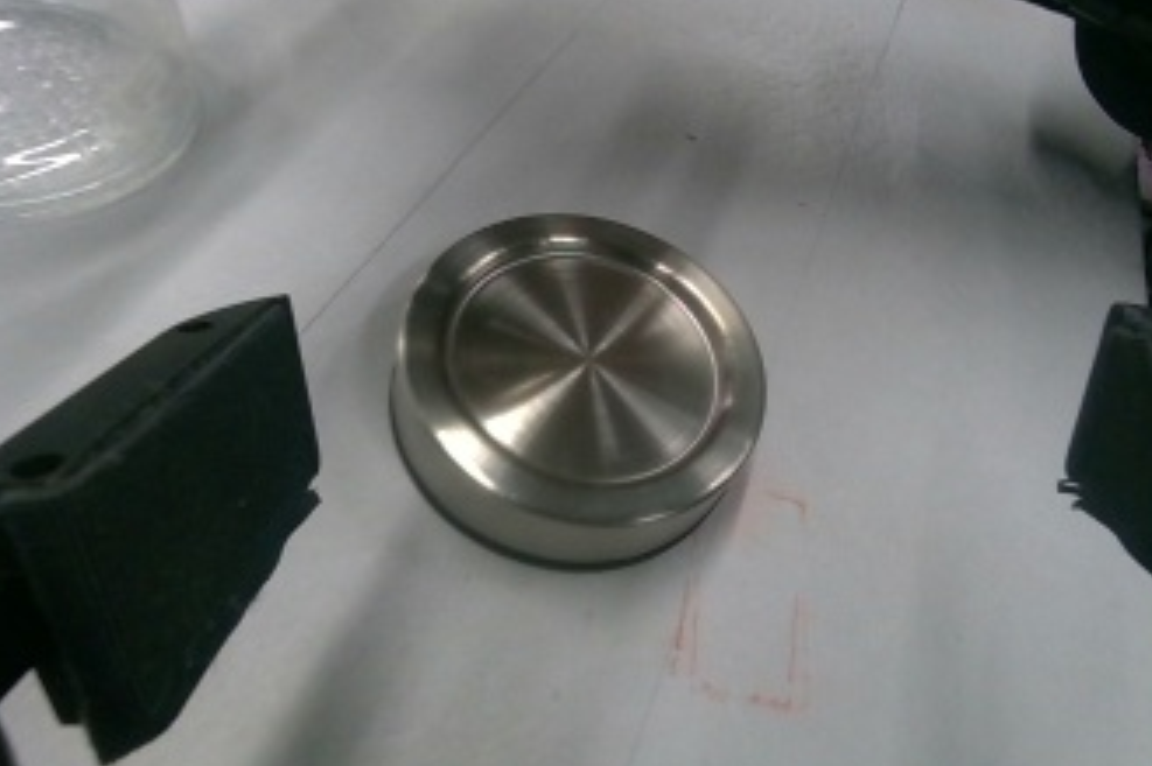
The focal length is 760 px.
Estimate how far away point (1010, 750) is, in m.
0.15
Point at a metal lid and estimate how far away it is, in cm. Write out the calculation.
Location: (579, 376)
Edges: (393, 391), (761, 391)
Size in the image = 761 - 393 = 368 px
True size ≈ 7.1 cm
Distance from the camera = focal length × true size / size in the image = 760 × 7.1 / 368 = 14.7 cm
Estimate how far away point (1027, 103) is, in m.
0.29
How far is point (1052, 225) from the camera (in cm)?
25.3
